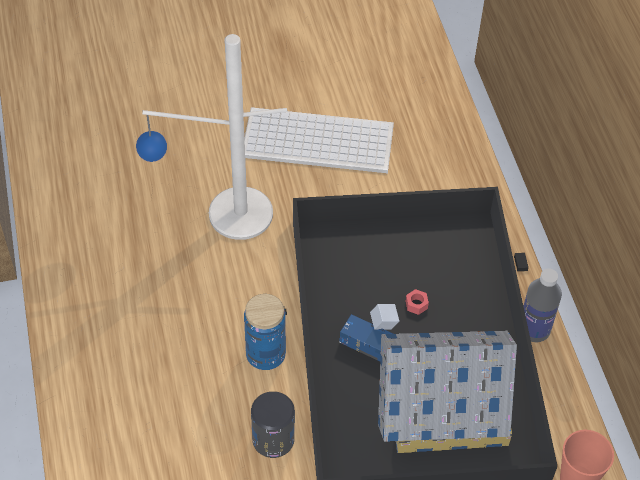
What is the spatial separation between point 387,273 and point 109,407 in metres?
0.583

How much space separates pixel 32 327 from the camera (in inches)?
94.11

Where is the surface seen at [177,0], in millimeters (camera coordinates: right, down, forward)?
(-321, -540, 2911)

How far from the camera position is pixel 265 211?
2.543 m

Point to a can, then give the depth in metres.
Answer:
[273, 424], 2.157 metres

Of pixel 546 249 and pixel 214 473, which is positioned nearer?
pixel 214 473

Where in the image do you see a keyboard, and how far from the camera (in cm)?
(319,140), 265.1 cm

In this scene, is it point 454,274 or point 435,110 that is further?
point 435,110

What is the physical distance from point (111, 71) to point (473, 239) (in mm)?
868

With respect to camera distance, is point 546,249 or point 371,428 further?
point 546,249

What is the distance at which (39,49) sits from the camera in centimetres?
281.2

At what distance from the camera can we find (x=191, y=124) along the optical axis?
269.2 centimetres

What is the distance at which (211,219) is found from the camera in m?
2.530

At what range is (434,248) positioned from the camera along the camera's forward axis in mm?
2511

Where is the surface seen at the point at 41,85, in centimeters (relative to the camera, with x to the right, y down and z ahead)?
(-59.3, -32.9, 274.9)

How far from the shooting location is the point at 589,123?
2.908 meters

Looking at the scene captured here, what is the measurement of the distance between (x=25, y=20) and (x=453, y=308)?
1.177m

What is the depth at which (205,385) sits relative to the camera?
2.325m

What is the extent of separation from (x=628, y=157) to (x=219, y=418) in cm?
105.7
